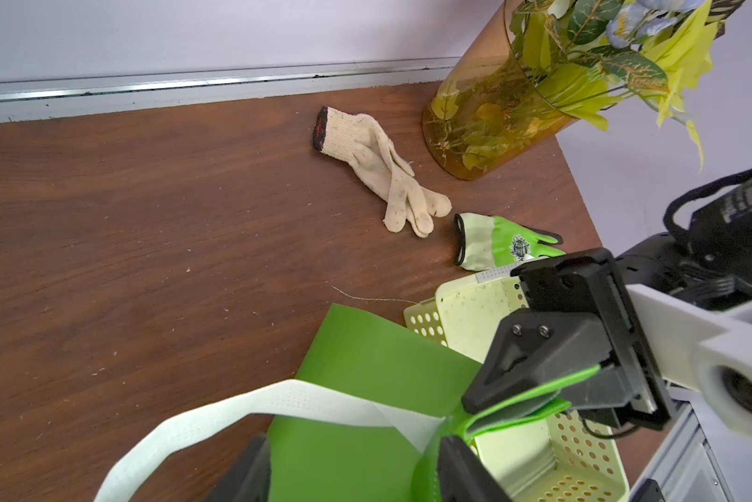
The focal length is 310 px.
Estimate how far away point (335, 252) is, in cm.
38.6
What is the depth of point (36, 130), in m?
0.296
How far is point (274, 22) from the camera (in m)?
0.351
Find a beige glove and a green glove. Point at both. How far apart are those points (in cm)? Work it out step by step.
Beige glove: pixel (349, 136), depth ≈ 41.6 cm
Green glove: pixel (498, 243), depth ≈ 46.8 cm
Difference across the image ≈ 25.7 cm
Depth difference = 46.8 − 41.6 = 5.2 cm
Distance = √(difference across the image² + depth difference²) = √(25.7² + 5.2²) = 26.2 cm
